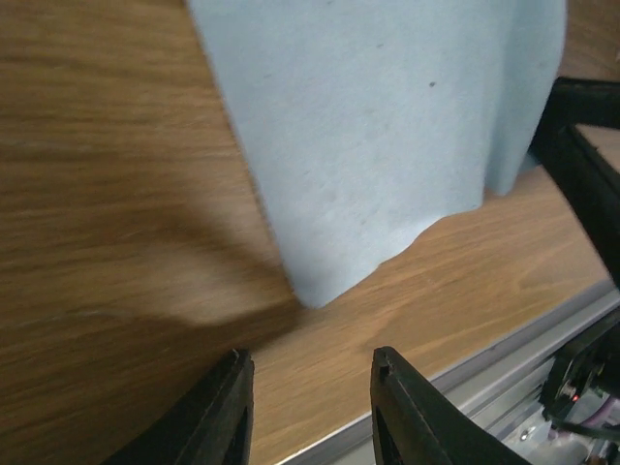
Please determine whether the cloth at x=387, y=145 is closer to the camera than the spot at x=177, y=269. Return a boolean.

False

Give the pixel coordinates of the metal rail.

x=503, y=372

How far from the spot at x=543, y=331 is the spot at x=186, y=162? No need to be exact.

I'd say 29 centimetres.

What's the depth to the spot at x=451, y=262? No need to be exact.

I'd say 14 centimetres.

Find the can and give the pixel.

I don't see the can anywhere in the frame.

